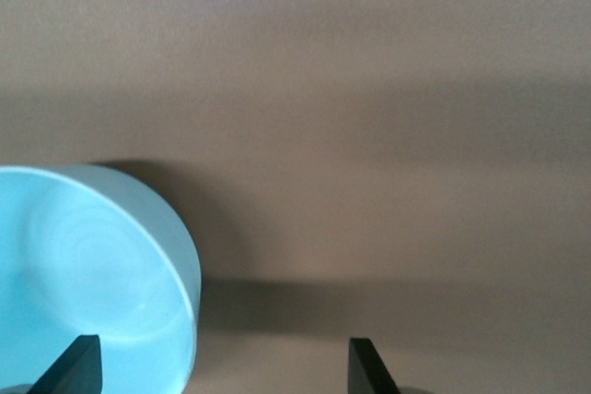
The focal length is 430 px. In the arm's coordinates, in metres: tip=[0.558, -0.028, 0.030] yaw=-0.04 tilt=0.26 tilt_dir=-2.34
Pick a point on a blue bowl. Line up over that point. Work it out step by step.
Blue bowl: pixel (29, 259)
Spot straight below the gripper: (245, 301)
Offset right in the image ≈ -0.106 m
Offset up in the image ≈ 0.015 m
Image right, in the arm's axes = (cos(yaw), sin(yaw)) = (cos(-0.04), sin(-0.04)) = (0.999, -0.040)
Image up, in the arm's axes = (-sin(yaw), cos(yaw)) = (0.040, 0.999)
Move = offset right × image right + offset up × image up = -0.106 × (0.999, -0.040) + 0.015 × (0.040, 0.999) = (-0.105, 0.019) m
Target = tip + move = (0.558, -0.028) + (-0.105, 0.019) = (0.453, -0.009) m
Length of the move = √((-0.105)² + 0.019²) = 0.107 m
Lined up already (within 0.02 m)? 0.107 ≥ 0.02, so no
